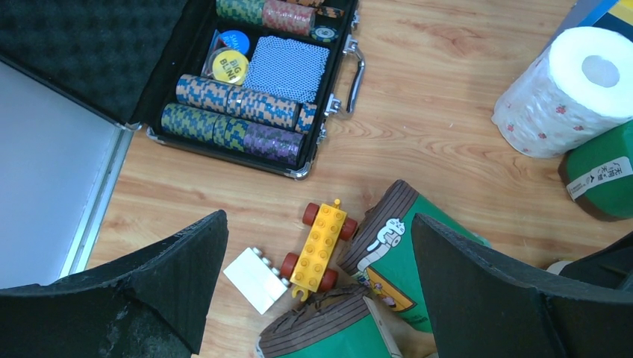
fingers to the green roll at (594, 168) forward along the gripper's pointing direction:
15 cm
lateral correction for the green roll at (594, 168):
right
